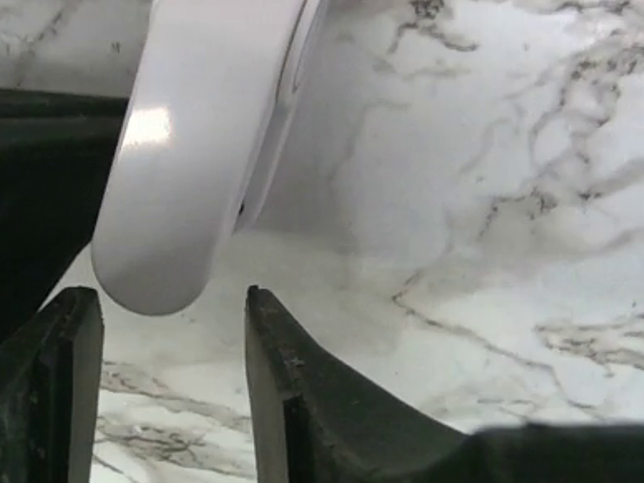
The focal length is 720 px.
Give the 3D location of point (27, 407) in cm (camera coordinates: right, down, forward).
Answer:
(-3.6, 2.0, 8.4)

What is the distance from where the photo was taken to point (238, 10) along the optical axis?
11.2cm

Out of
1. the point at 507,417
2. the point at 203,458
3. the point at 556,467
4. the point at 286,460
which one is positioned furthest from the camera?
the point at 203,458

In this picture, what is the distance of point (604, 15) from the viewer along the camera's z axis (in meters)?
0.134

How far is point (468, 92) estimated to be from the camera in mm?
144

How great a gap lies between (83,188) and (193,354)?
73 millimetres

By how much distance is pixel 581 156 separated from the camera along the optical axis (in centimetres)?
14.8

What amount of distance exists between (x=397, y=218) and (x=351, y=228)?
0.010 m

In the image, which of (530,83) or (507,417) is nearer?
(530,83)

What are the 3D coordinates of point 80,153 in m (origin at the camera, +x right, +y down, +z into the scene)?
(-0.044, -0.016, 0.125)

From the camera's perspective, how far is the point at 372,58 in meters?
0.143

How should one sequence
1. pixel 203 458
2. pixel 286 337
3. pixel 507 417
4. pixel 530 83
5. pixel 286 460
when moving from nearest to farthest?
1. pixel 286 460
2. pixel 286 337
3. pixel 530 83
4. pixel 507 417
5. pixel 203 458

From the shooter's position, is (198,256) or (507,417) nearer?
(198,256)

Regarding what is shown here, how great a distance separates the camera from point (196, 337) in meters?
0.188

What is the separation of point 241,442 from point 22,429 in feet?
0.424

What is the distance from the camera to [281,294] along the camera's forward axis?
0.176m

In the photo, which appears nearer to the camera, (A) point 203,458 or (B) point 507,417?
(B) point 507,417

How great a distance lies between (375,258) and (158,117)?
0.069m

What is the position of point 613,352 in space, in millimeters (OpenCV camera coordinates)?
(62, 24, 170)

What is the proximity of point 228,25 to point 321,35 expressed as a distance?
34 millimetres

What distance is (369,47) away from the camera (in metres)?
0.142

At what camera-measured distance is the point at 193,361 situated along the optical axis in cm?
19.2
